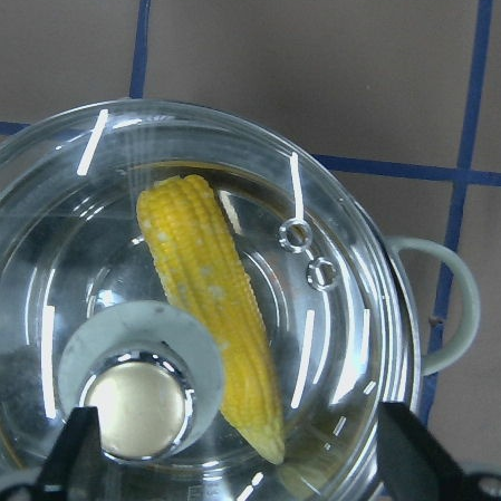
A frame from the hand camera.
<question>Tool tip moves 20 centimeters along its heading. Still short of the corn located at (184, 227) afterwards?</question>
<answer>No.</answer>
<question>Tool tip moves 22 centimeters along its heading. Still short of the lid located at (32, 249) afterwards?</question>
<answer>No.</answer>
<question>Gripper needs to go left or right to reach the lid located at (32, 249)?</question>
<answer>Left.</answer>
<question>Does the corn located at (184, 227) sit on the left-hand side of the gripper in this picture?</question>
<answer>Yes.</answer>
